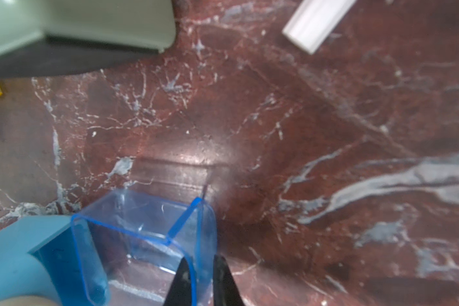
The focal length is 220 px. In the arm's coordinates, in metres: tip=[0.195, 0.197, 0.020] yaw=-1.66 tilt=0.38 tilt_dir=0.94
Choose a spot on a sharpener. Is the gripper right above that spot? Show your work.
Sharpener: pixel (22, 255)
Spot straight below the gripper: (202, 268)
Error right in the image ≈ -0.077 m
Error up in the image ≈ 0.003 m
Image right, in the arm's axes = (cos(yaw), sin(yaw)) = (cos(-1.66), sin(-1.66)) = (-0.089, -0.996)
Image up, in the arm's axes = (-sin(yaw), cos(yaw)) = (0.996, -0.089)
Move = error right · image right + error up · image up = -0.077 · (-0.089, -0.996) + 0.003 · (0.996, -0.089) = (0.010, 0.076) m
Goal = tip + move = (0.195, 0.197) + (0.010, 0.076) = (0.205, 0.273) m
Distance to move = √(0.010² + 0.076²) = 0.077 m
Lined up (within 0.02 m)? 0.077 ≥ 0.02, so no
